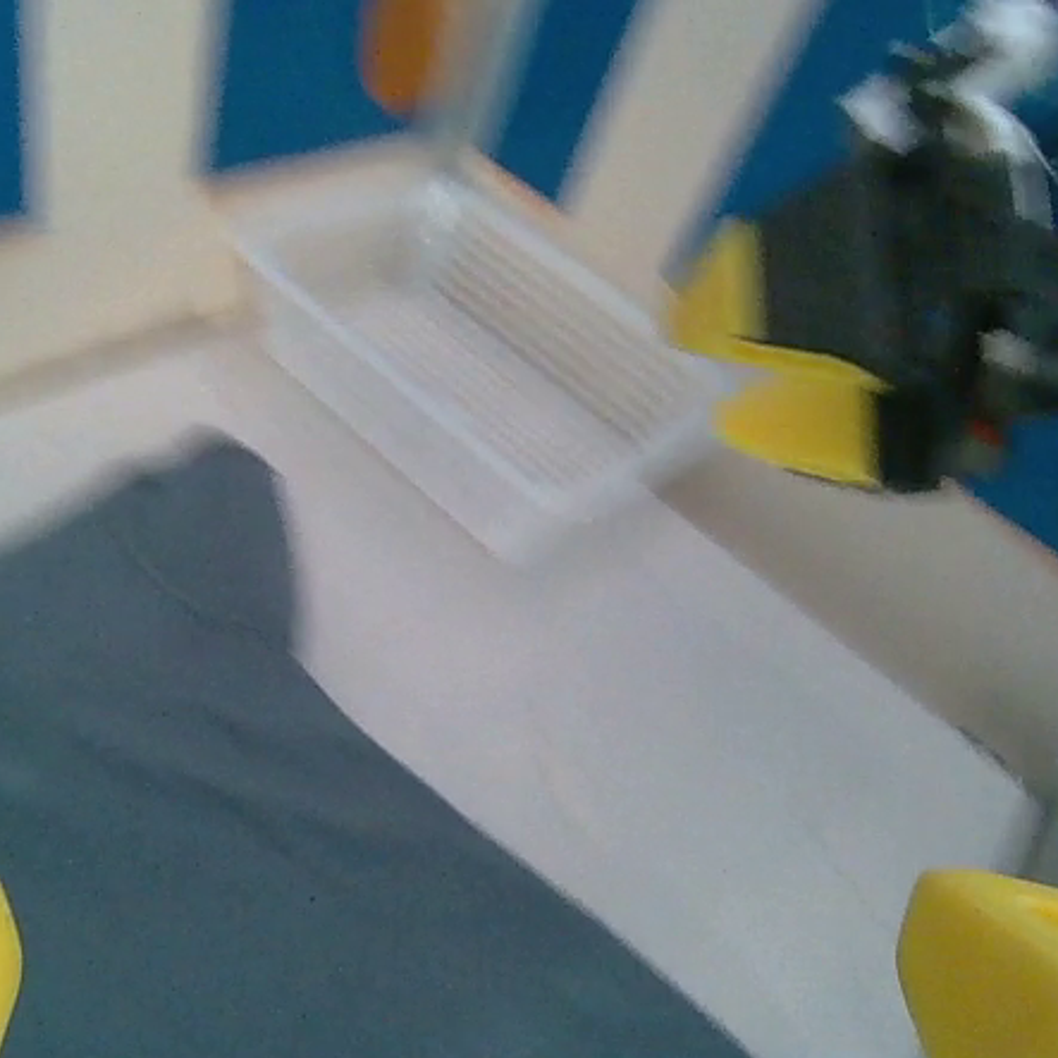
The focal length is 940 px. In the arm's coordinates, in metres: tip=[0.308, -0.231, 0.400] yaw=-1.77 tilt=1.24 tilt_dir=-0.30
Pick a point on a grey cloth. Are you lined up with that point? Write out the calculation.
Grey cloth: pixel (283, 949)
Spot straight below the gripper: below the picture
Error right in the picture ≈ 0.020 m
Error up in the picture ≈ 0.147 m
Picture right, in the arm's axes = (cos(yaw), sin(yaw)) = (cos(-1.77), sin(-1.77)) = (-0.198, -0.980)
Picture up, in the arm's axes = (-sin(yaw), cos(yaw)) = (0.980, -0.198)
Move = error right × picture right + error up × picture up = 0.020 × (-0.198, -0.980) + 0.147 × (0.980, -0.198) = (0.140, -0.049) m
Goal = tip + move = (0.308, -0.231) + (0.140, -0.049) = (0.448, -0.280) m
Distance to move = √(0.140² + (-0.049)²) = 0.148 m
Lined up (within 0.02 m)? 0.148 ≥ 0.02, so no
